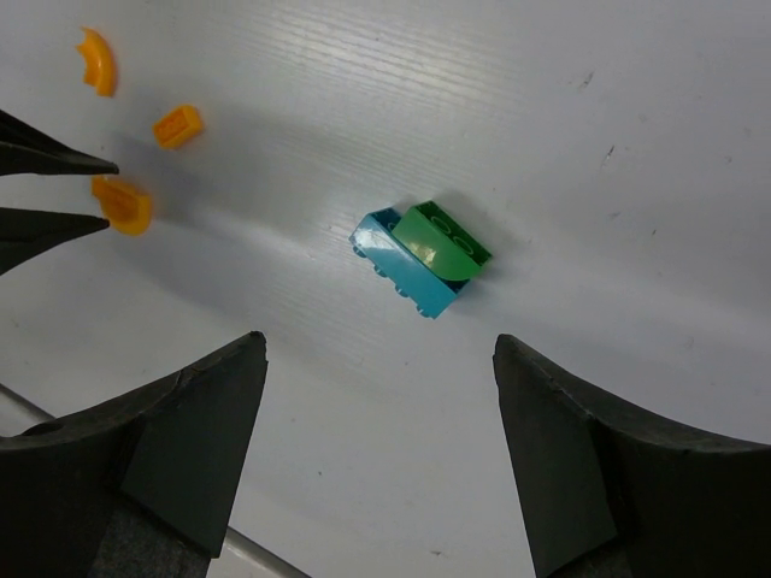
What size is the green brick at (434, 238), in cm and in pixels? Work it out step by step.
Real size ≈ 4.6 cm
Opposite edges: (406, 212), (474, 275)
Size in the image = √((474 − 406)² + (275 − 212)²) = 93 px
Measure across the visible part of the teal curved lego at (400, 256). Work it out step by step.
Real size ≈ 6.3 cm
Opposite edges: (363, 219), (449, 305)
Size in the image = √((449 − 363)² + (305 − 219)²) = 122 px
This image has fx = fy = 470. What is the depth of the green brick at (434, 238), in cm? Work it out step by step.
Distance from the camera = focal length × real size ÷ size in the image = 470 × 4.6 ÷ 93 = 23.2 cm
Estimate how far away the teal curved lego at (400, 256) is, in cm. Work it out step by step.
Distance from the camera = focal length × real size ÷ size in the image = 470 × 6.3 ÷ 122 = 24.3 cm
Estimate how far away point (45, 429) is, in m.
0.077
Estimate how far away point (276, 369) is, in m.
0.339
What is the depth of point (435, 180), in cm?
26.1
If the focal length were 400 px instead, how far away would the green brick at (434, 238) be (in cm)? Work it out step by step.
Distance from the camera = focal length × real size ÷ size in the image = 400 × 4.6 ÷ 93 = 19.8 cm
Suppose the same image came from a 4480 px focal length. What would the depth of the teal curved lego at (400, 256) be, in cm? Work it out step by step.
Distance from the camera = focal length × real size ÷ size in the image = 4480 × 6.3 ÷ 122 = 231.3 cm
